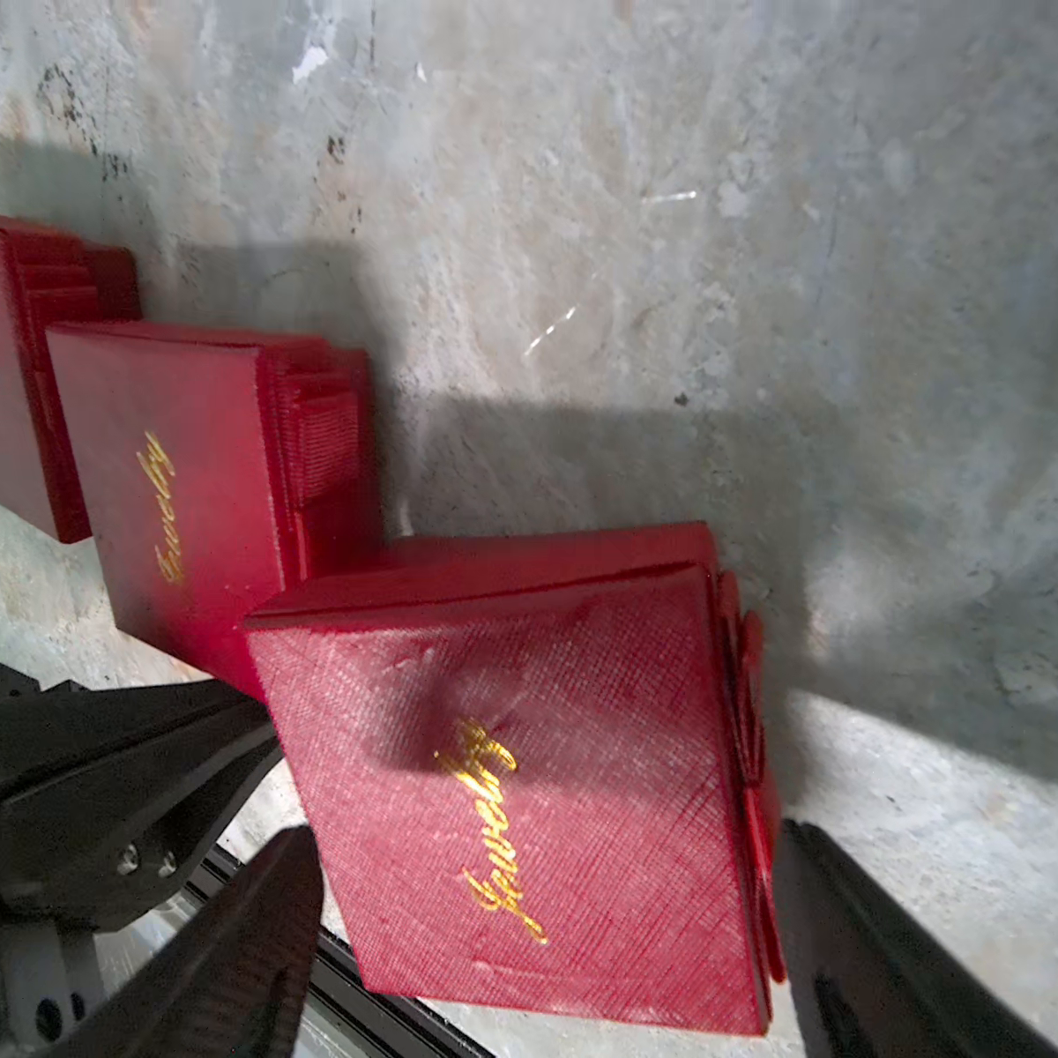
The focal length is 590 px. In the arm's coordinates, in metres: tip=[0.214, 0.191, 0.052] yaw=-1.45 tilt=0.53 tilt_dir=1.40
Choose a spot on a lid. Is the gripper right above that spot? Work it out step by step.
Lid: at (588, 825)
Where the gripper would land: (572, 809)
Gap right in the picture: about 0.002 m
Gap up in the picture: about -0.002 m
Picture right, in the arm's axes = (cos(yaw), sin(yaw)) = (cos(-1.45), sin(-1.45)) = (0.121, -0.993)
Picture up, in the arm's axes = (-sin(yaw), cos(yaw)) = (0.993, 0.121)
Move = gap right * picture right + gap up * picture up = 0.002 * (0.121, -0.993) + (-0.002) * (0.993, 0.121) = (-0.002, -0.002) m
Target = tip + move = (0.214, 0.191) + (-0.002, -0.002) = (0.212, 0.189) m
Length of the move = sqrt((-0.002)^2 + (-0.002)^2) = 0.003 m
Lined up (within 0.02 m)? 0.003 < 0.02, so yes
